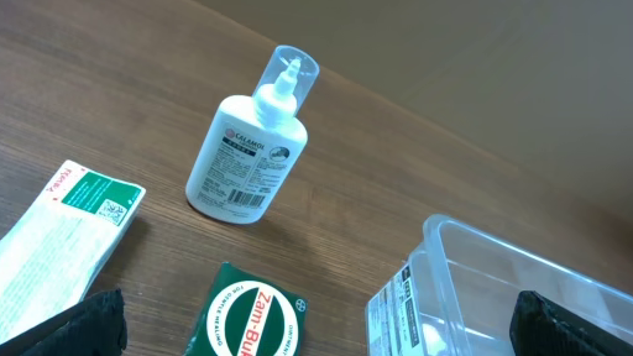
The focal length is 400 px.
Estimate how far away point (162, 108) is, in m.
0.37
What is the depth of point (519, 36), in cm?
58.1
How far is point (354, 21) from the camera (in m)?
0.57
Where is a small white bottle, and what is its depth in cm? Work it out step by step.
Position in the image: (255, 141)
Opposite edges: (215, 113), (298, 155)
Apparent size = √((298 − 215)² + (155 − 113)²) = 93 px
Real size ≈ 6.1 cm
Depth = focal length × real size ÷ apparent size = 400 × 6.1 ÷ 93 = 26.2 cm
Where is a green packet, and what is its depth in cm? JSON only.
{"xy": [250, 322], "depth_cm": 23.2}
